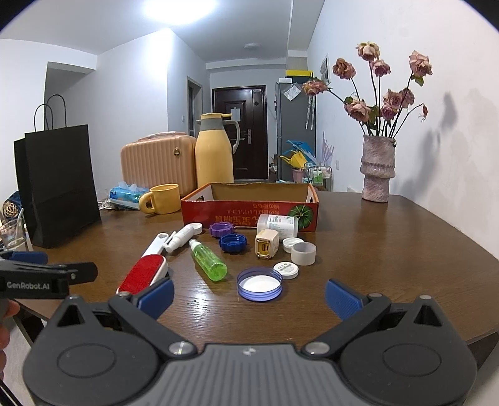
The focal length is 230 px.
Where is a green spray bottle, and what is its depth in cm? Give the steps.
Position in the image: (208, 261)
Edges: (199, 266), (214, 253)
Span in the image = sqrt((214 - 199)^2 + (266 - 253)^2) = 20 px
Actual span: about 3.3 cm
Distance = focal length * actual span / span in the image = 230 * 3.3 / 20 = 38.0 cm
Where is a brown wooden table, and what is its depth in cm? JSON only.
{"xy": [390, 244], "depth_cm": 45.1}
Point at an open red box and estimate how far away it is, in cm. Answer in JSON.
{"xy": [249, 208], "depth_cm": 52.7}
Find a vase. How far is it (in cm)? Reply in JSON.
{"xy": [377, 170], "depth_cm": 71.0}
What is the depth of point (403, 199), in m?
0.80
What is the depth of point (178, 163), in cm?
80.0
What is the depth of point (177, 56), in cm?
272.1
